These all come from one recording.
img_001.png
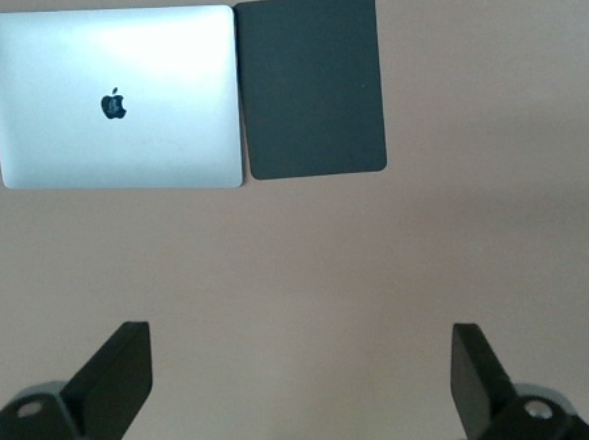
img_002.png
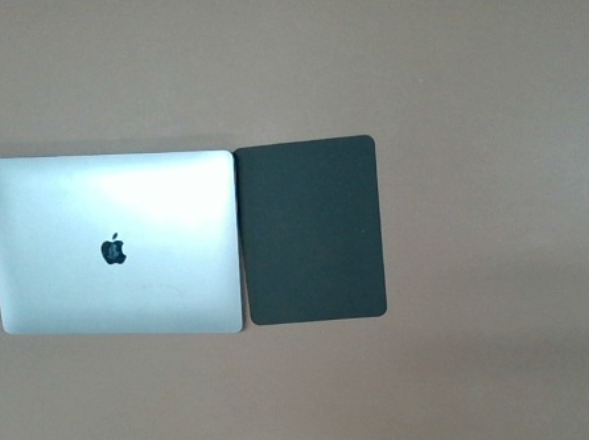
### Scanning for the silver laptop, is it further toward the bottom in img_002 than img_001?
yes

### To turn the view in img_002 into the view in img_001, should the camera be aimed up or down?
down

